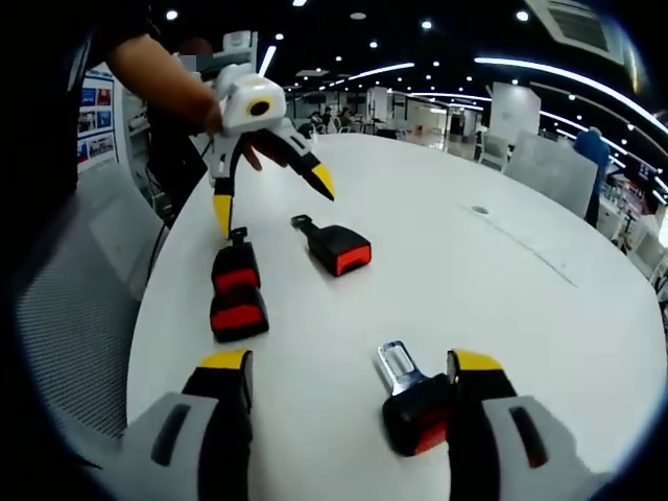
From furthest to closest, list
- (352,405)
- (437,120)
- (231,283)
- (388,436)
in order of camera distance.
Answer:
(437,120)
(231,283)
(352,405)
(388,436)

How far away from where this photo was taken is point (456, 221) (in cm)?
34.6

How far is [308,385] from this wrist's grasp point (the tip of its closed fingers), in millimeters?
47

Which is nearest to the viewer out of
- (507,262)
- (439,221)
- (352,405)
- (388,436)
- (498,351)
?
(388,436)

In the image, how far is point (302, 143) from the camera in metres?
0.234

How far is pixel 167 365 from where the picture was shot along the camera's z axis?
0.135 meters

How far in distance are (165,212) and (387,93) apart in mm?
6090

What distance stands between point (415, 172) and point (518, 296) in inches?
19.63

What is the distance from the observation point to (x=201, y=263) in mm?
256

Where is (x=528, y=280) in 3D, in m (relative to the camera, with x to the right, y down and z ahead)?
(0.258, 0.034, 0.221)

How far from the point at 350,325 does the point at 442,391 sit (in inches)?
3.93

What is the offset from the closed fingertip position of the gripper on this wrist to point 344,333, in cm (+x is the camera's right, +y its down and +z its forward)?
(-0.1, 0.5, 5.4)

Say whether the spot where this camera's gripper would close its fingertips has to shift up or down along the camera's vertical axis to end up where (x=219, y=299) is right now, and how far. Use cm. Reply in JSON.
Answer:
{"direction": "up", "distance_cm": 2.3}

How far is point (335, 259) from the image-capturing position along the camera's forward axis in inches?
8.74

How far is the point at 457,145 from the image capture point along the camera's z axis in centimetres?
441.2

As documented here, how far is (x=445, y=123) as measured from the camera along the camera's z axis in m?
4.697

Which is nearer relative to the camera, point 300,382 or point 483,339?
point 300,382

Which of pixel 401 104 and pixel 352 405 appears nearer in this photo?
pixel 352 405

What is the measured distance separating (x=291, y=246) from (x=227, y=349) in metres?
0.159

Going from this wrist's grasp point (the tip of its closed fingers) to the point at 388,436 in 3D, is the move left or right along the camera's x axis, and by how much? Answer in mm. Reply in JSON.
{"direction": "right", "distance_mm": 27}

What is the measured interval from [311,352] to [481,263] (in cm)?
23.9

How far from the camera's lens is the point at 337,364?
15.6cm

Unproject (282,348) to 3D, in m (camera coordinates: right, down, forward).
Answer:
(-0.049, 0.077, 0.166)

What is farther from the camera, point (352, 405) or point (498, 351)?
point (498, 351)

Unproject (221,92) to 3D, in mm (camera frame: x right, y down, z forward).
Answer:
(-128, -174, 160)

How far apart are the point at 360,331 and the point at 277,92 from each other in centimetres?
25.4

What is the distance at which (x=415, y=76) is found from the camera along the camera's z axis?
14.382 feet
